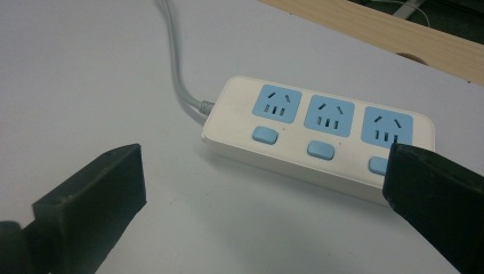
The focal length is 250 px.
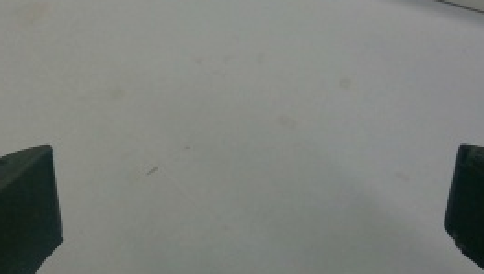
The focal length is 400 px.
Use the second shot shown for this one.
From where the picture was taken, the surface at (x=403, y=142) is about 200 millimetres away.
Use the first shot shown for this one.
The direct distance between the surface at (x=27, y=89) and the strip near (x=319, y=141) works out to 329 millimetres.
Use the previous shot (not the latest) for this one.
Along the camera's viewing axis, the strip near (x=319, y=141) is 180 millimetres out.
